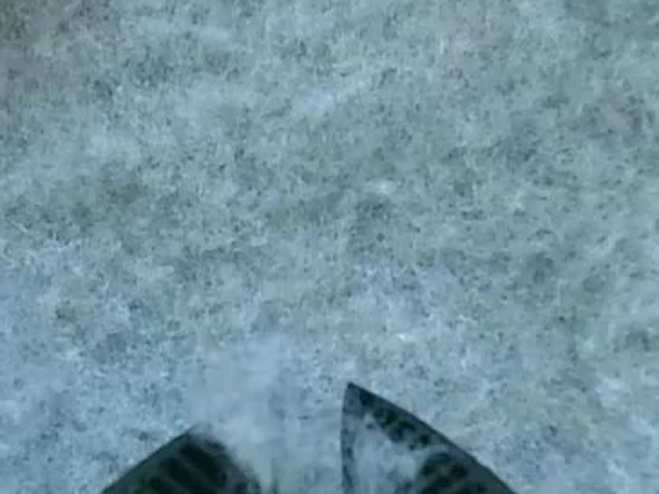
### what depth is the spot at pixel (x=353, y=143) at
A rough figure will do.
around 137 mm

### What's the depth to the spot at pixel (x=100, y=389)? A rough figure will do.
around 138 mm

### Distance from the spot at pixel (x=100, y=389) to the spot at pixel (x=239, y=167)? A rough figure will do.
around 45 mm

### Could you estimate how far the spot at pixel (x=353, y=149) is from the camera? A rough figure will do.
around 137 mm

